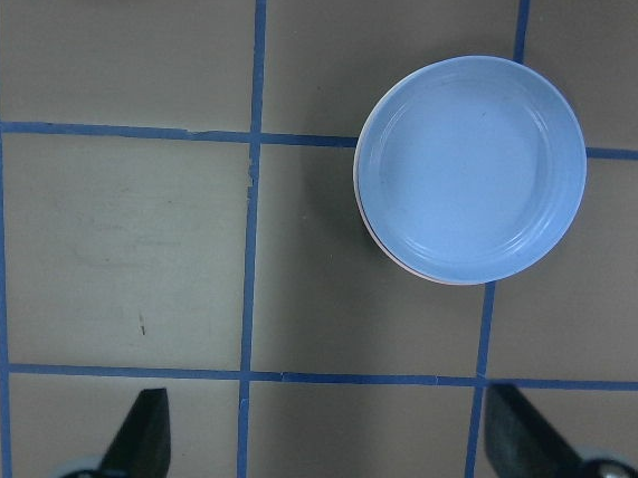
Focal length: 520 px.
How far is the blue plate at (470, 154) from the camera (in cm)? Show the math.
True span ≈ 21.6 cm
Edges: (354, 169), (584, 169)
Apparent span = 584 − 354 = 230 px
Distance = focal length × true span / apparent span = 520 × 21.6 / 230 = 48.8 cm
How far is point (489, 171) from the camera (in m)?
0.51
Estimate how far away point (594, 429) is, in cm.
57.5
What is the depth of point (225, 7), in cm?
47.9
